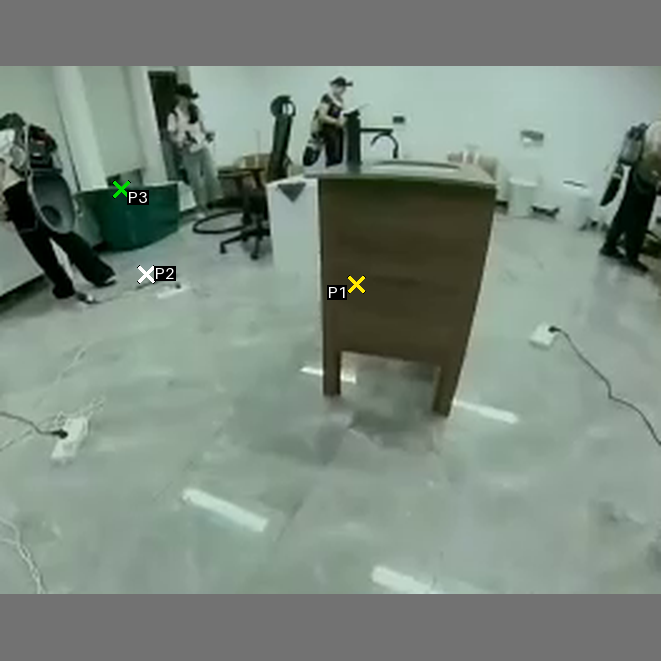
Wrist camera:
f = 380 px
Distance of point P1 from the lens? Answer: 118 centimetres
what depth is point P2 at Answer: 273 centimetres
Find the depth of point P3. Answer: 309 centimetres
